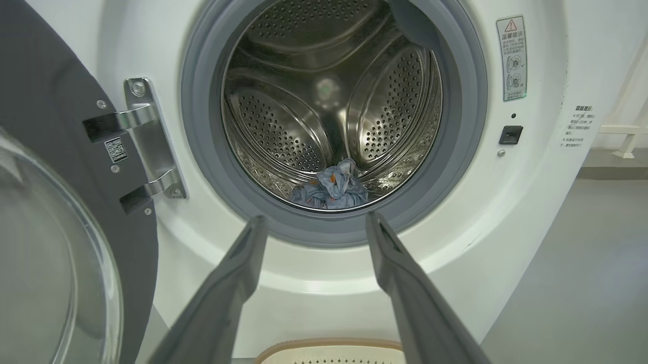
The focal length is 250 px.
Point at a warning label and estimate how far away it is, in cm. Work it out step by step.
Position in the image: (512, 58)
Edges: (509, 17), (517, 99)
Apparent size = sqrt((517 - 509)^2 + (99 - 17)^2) = 82 px
Physical size ≈ 8.3 cm
Depth = focal length * physical size / apparent size = 250 * 8.3 / 82 = 25.3 cm
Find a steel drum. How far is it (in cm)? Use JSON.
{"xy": [328, 100], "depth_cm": 60.0}
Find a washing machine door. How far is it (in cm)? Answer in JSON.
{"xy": [45, 100], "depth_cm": 15.8}
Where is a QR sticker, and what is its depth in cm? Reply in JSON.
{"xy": [115, 150], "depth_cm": 21.6}
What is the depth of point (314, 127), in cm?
63.7
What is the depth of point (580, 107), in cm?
24.8
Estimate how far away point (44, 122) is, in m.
0.159
